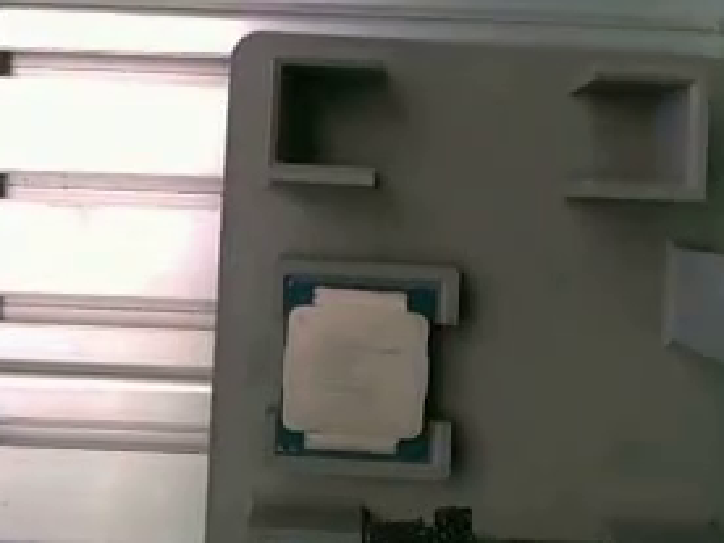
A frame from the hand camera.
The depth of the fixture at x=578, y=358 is 33.5cm.
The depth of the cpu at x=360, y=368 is 32.0cm.
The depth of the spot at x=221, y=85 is 33.6cm.
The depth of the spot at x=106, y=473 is 34.5cm.
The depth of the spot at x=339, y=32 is 33.4cm.
